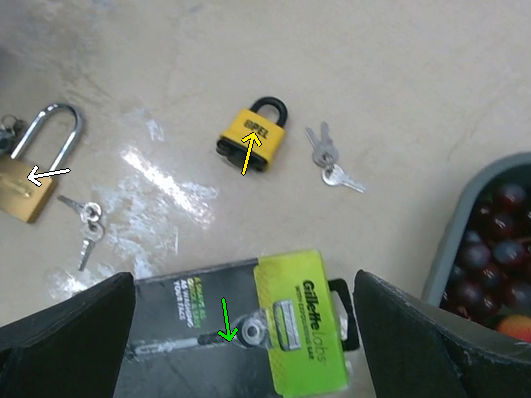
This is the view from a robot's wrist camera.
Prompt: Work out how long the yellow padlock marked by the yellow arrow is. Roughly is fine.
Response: Best guess, 3 inches.

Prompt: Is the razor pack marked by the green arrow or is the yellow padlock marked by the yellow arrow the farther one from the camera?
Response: The yellow padlock, by depth.

